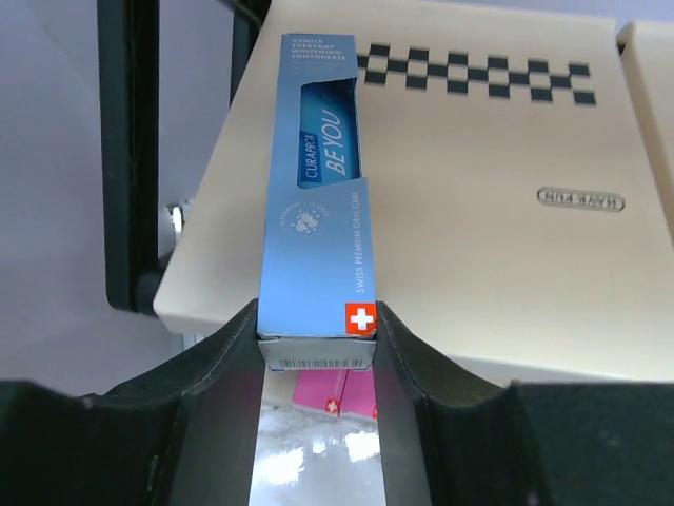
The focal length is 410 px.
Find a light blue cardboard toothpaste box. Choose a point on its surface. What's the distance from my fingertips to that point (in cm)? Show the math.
Where the fingertips would meet: pixel (322, 310), depth ≈ 14.9 cm
Light blue cardboard toothpaste box: pixel (317, 253), depth ≈ 13.6 cm
Forward = object depth − fingertip depth = 13.6 − 14.9 = -1.3 cm
Right of the fingertips ≈ -0.1 cm
Down from the fingertips ≈ -2.0 cm
Total distance = √(forward² + right² + down²) = √((-1.3)² + (-0.1)² + (-2.0)²) = 2.4 cm
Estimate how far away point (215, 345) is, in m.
0.100
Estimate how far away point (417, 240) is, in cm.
19.1
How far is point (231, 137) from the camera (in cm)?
21.8
